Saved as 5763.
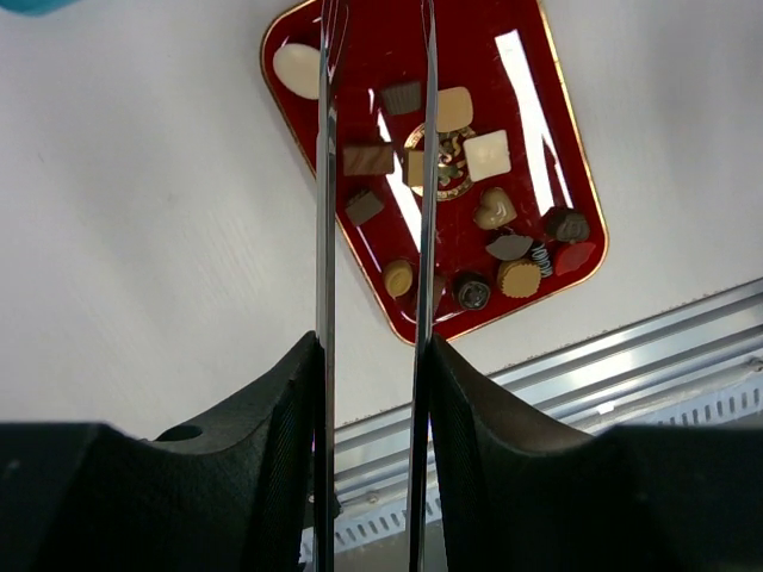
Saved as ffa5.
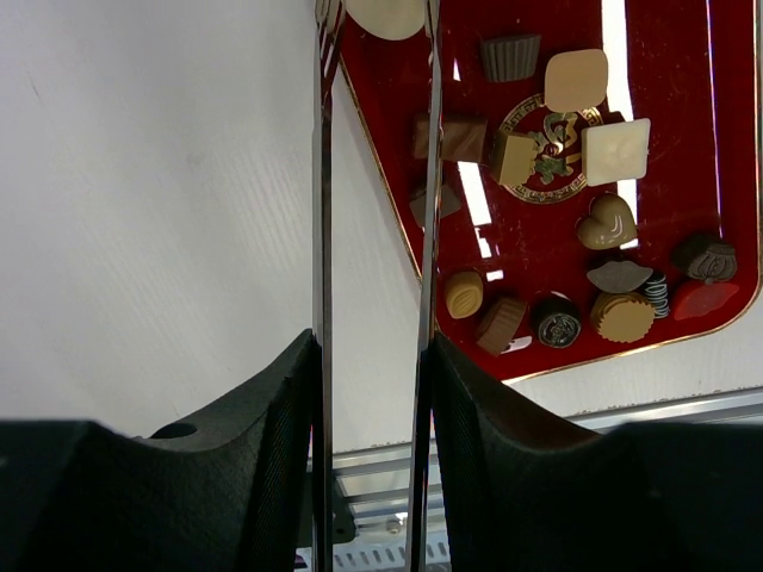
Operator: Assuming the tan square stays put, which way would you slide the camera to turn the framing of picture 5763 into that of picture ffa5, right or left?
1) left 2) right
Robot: 1
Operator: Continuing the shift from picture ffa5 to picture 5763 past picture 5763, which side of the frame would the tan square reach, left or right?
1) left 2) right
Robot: 1
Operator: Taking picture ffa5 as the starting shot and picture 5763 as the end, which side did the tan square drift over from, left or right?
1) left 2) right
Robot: 2
